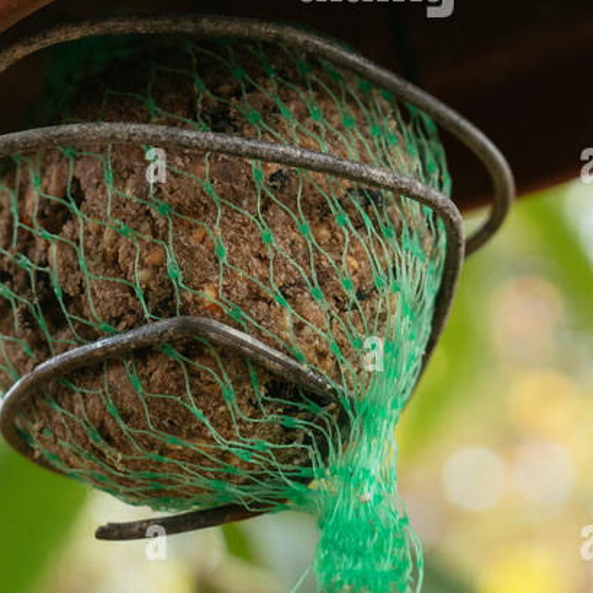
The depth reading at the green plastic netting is 13.5 in.
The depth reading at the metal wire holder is 13.1 in.
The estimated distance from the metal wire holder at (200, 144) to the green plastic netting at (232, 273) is 0.8 in.
